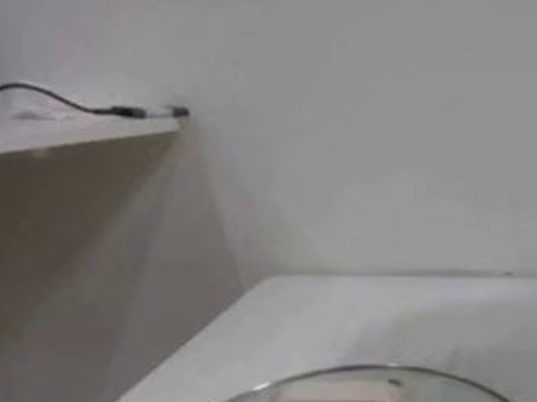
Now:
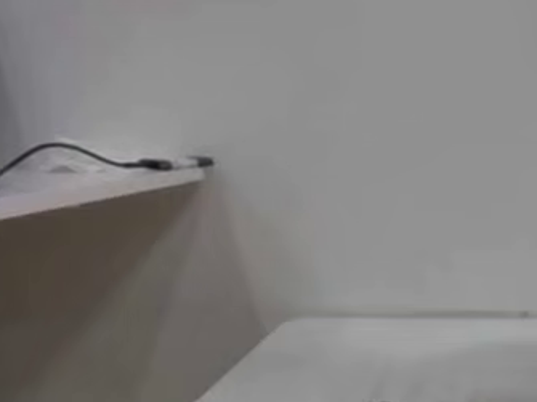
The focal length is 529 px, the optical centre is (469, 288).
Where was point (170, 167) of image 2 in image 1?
[144, 115]
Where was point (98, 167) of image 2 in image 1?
[66, 113]
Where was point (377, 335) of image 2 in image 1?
[359, 292]
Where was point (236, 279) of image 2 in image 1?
[214, 235]
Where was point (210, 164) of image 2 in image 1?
[186, 114]
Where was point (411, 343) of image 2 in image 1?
[393, 300]
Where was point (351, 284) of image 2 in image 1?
[333, 241]
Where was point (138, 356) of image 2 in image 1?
[113, 313]
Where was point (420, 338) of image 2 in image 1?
[403, 296]
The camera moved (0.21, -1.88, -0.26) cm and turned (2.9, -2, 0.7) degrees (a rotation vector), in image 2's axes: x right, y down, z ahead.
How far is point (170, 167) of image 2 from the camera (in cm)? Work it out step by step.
Same point in image 1: (144, 115)
Lens distortion: small
Corrected for the turn = (144, 115) rotated by (-2.9, 2, -0.7) degrees = (172, 151)
Shift in y = 151 - 167 = -16 px
Pixels from centre = 151 - 288 = -137 px
Depth = (focal length · move down - pixels from centre · move ahead) / shift = (529 · (-1.88) - (-137) · (-0.26)) / (-16) = (-994.52 - 35.62) / (-16) = -1030.14 / (-16) = 64.4 cm
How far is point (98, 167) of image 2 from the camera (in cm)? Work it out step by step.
Same point in image 1: (66, 113)
Lens distortion: too large to triangulate
Estimated depth ≈ 61.7 cm
